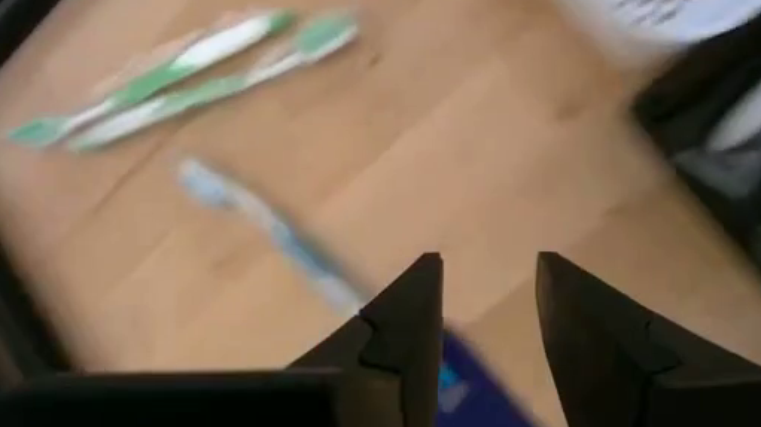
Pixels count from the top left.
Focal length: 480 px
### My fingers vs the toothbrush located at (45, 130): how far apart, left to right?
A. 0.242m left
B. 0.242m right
A. 0.242m left

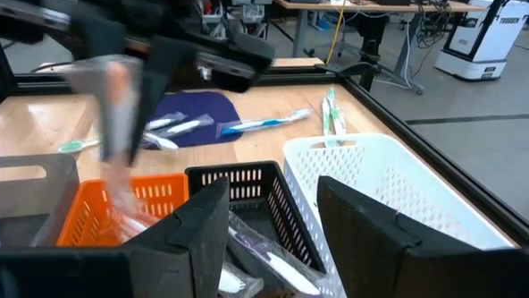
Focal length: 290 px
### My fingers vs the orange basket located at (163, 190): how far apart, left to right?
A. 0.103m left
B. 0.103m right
A. 0.103m left

